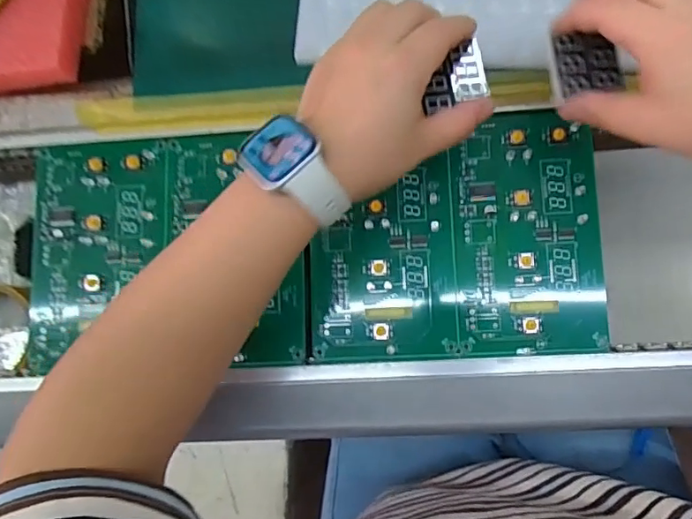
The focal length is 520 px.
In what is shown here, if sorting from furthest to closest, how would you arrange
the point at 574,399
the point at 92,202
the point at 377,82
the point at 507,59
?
the point at 92,202 > the point at 507,59 > the point at 574,399 > the point at 377,82

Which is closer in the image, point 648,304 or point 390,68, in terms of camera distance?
point 390,68

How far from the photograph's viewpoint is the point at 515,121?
14.22 inches

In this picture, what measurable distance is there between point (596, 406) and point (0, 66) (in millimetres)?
461

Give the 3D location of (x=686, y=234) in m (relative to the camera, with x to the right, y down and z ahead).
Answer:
(0.297, -0.022, 0.426)

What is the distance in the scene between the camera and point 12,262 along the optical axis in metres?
0.512

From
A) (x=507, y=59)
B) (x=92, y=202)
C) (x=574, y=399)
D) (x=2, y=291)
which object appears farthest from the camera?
(x=2, y=291)

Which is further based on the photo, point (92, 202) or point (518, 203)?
point (92, 202)

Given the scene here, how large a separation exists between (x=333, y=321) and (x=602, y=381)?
0.185 meters

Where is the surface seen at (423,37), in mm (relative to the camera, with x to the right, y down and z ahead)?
(42, -118, 274)

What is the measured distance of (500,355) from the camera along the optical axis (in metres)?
0.342

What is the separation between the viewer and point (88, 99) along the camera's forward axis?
40.7 cm

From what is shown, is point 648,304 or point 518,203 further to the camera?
point 648,304

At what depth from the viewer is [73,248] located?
0.404m

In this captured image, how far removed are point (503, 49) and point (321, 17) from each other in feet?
0.433

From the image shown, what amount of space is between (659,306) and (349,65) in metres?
0.352

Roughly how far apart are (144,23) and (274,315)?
0.803 feet

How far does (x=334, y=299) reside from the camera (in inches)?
14.46

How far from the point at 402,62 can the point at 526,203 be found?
0.469ft

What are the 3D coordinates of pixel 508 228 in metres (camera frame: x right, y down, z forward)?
(0.114, -0.022, 0.353)

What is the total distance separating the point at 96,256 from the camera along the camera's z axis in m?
0.403

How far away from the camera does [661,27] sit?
0.242m

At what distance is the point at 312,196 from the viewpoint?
262 mm
